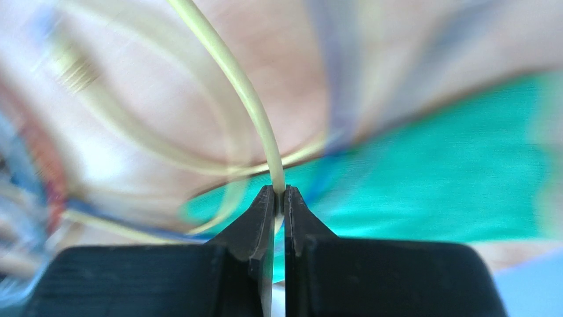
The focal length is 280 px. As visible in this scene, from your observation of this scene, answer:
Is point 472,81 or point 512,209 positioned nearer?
point 472,81

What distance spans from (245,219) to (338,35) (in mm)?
138

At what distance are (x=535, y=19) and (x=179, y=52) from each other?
0.741ft

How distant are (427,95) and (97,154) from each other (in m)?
0.259

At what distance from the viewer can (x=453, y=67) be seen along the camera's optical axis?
0.193 m

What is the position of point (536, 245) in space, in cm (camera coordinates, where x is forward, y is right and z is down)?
(32.0, 29.5, 10.0)

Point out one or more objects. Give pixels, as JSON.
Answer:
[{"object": "thin yellow cable", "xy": [244, 93]}]

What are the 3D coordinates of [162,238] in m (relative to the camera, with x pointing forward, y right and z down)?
(0.292, -0.119, 0.083)

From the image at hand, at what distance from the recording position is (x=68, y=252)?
0.033 meters

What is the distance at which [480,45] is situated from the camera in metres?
0.185

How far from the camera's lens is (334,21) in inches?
6.84

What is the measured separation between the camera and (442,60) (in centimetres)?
19.0

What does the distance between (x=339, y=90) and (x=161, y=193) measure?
17.8cm

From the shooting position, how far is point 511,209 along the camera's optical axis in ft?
0.872

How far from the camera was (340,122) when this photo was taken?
0.709 ft

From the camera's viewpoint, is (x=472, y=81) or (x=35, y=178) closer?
(x=472, y=81)

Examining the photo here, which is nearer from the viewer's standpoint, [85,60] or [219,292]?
[219,292]

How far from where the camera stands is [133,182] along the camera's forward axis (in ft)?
0.808
